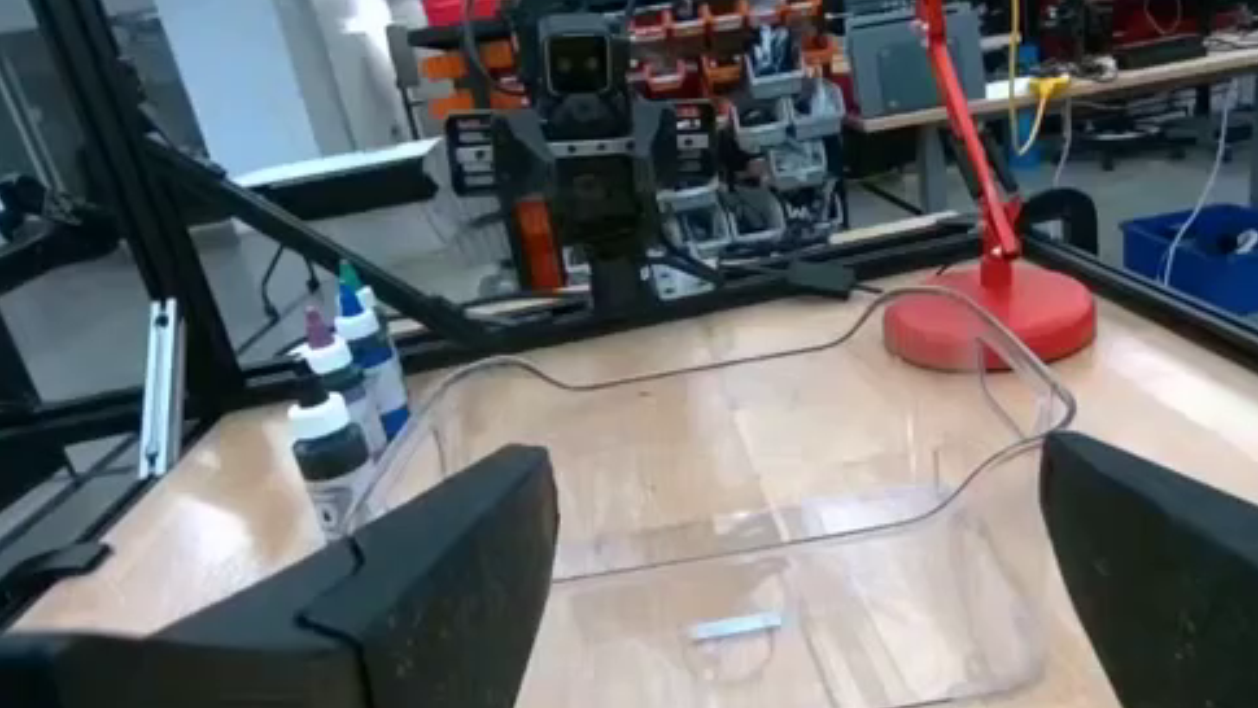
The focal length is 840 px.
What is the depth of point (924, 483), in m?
0.448
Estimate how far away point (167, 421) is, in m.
0.655
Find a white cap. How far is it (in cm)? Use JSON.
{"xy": [317, 421], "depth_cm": 43.1}
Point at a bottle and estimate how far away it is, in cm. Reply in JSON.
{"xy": [330, 356], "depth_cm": 52.9}
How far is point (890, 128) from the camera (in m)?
2.421
